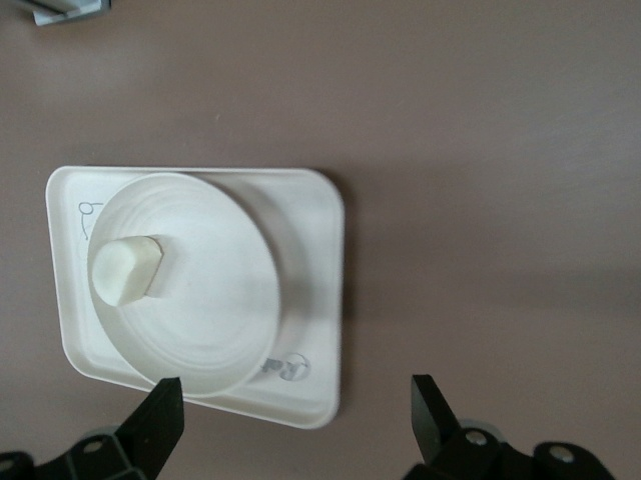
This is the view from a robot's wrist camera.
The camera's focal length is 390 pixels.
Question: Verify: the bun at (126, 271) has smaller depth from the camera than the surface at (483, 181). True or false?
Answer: false

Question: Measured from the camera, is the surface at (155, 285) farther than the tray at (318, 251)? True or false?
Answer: true

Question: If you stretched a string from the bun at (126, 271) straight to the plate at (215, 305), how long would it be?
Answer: roughly 8.2 cm

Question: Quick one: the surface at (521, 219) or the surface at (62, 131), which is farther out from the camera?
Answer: the surface at (62, 131)

